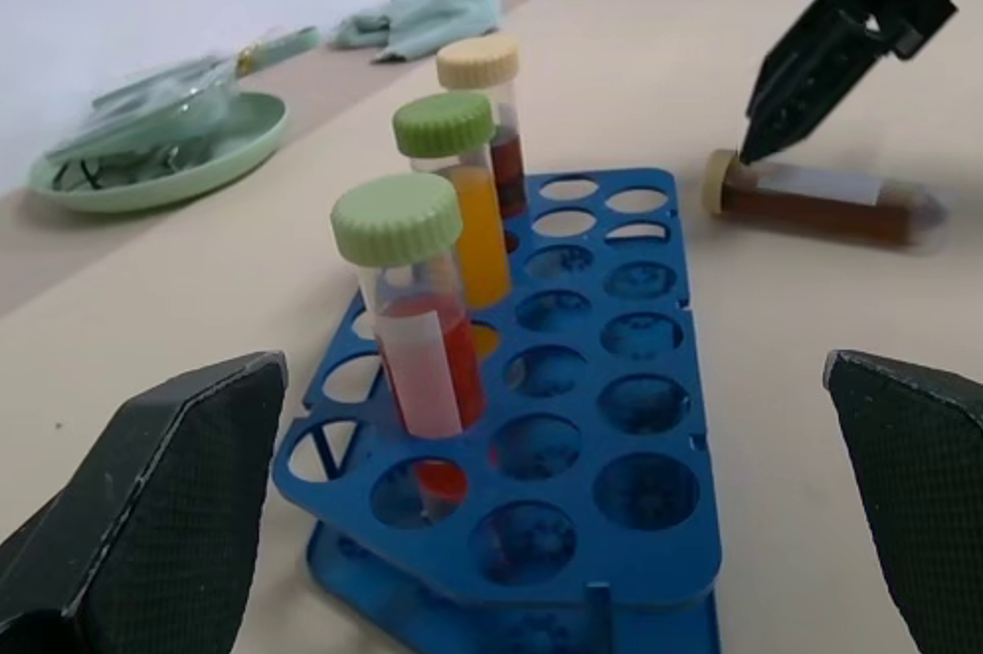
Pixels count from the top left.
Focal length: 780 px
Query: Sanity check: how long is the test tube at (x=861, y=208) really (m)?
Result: About 0.110 metres.
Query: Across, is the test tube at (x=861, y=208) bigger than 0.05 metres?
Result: Nope.
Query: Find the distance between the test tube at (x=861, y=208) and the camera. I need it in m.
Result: About 0.360 metres.
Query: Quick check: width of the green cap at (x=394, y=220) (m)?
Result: About 0.032 metres.
